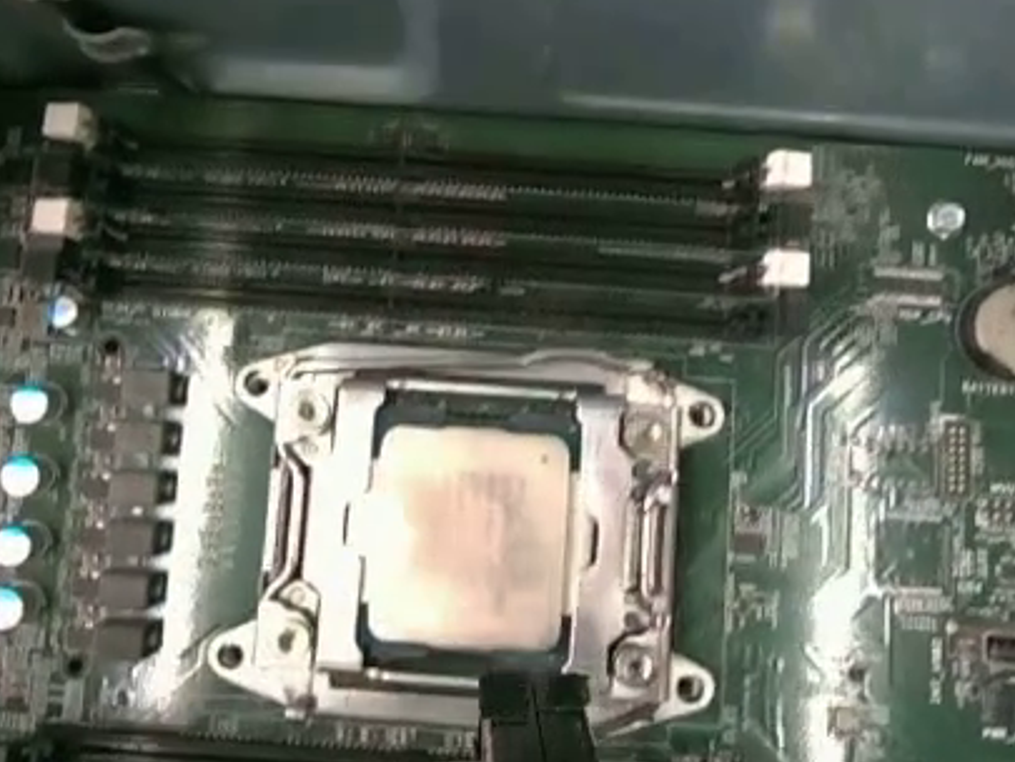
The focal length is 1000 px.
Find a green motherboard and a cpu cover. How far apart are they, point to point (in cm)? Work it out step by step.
Green motherboard: at (880, 474), depth ≈ 20.8 cm
Cpu cover: at (642, 537), depth ≈ 20.1 cm
Offset across the image ≈ 5.3 cm
Depth offset = 20.8 - 20.1 = 0.7 cm
Straight-line distance = sqrt(offset across the image^2 + depth offset^2) = sqrt(5.3^2 + 0.7^2) = 5.3 cm
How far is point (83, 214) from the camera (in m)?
0.201
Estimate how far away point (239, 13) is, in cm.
19.0
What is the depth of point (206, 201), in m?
0.213
